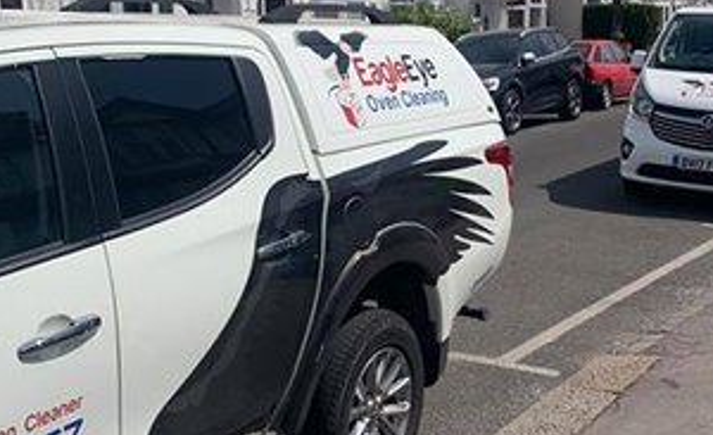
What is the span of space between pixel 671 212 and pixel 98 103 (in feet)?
27.5

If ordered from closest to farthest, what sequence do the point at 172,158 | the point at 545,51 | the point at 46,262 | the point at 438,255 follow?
1. the point at 46,262
2. the point at 172,158
3. the point at 438,255
4. the point at 545,51

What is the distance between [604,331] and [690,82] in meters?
4.67

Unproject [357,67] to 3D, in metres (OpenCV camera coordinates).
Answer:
(0.01, -0.58, 4.13)

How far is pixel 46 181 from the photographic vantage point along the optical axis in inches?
109

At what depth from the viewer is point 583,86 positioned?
21367 mm

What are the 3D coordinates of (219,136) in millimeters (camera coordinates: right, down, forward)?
(-426, -254, 3357)

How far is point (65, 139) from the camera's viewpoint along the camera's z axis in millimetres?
2824

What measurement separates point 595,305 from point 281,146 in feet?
13.5

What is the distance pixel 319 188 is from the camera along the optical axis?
3631 mm

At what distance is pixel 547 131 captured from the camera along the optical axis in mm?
17895

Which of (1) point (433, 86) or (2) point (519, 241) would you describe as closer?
(1) point (433, 86)

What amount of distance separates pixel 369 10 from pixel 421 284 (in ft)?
4.44

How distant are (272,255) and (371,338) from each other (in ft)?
2.23

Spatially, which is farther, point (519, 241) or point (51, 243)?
point (519, 241)

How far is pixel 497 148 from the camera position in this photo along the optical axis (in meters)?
4.88

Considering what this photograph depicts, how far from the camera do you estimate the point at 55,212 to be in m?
2.76

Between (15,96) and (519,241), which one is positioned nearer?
(15,96)

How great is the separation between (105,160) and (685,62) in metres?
9.00

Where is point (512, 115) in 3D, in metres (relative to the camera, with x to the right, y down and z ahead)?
(2.60, -1.71, 17.68)

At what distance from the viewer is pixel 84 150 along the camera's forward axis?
2859 millimetres

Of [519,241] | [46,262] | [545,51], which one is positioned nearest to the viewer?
[46,262]

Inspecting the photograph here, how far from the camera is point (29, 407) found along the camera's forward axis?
2583 millimetres
